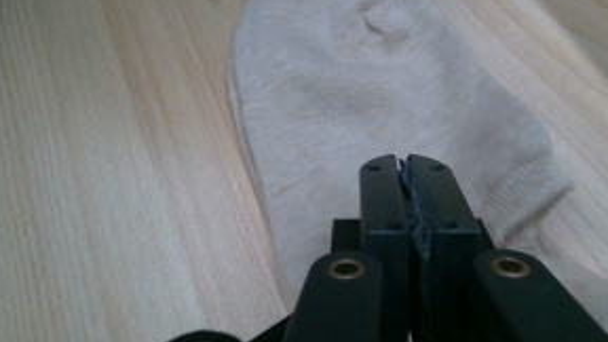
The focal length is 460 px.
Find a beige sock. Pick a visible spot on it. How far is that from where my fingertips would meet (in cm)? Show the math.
Where the fingertips would meet: at (398, 187), depth: about 11.2 cm
Beige sock: at (362, 83), depth: about 16.1 cm
Ahead = object depth - fingertip depth = 16.1 - 11.2 = 4.9 cm
Right of the fingertips: about -0.9 cm
Down from the fingertips: about -3.3 cm
Distance = sqrt(ahead^2 + right^2 + down^2) = sqrt(4.9^2 + (-0.9)^2 + (-3.3)^2) = 6.0 cm
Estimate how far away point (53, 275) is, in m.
0.140
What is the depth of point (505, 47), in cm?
16.3
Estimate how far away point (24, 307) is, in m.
0.136
